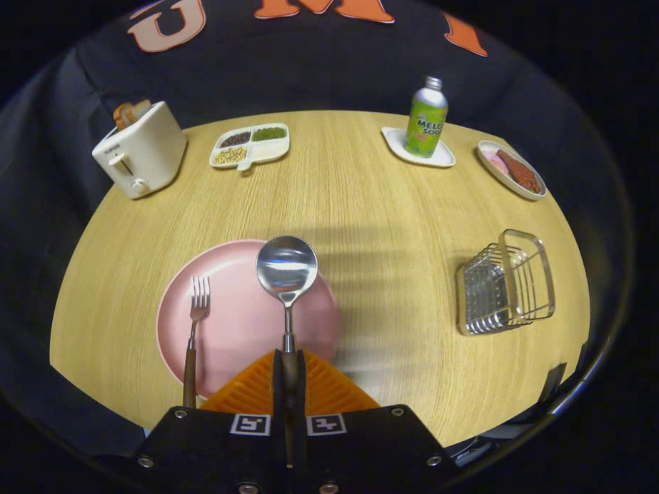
Relative to the camera, the pink plate @ (x=244, y=318) sits at a depth of 22.8 centimetres.
Relative to the camera, point (x=427, y=111) sits at a depth of 29.1 centimetres.
Relative to the camera, point (x=251, y=88) sits at a depth of 49.6 centimetres.
Relative to the camera, the spoon @ (x=286, y=272) sits at a depth of 15.2 centimetres.
Relative to the camera, point (x=324, y=156) sits at a depth of 39.3 centimetres.
Relative to the camera, point (x=337, y=243) sits at a depth of 28.7 centimetres.
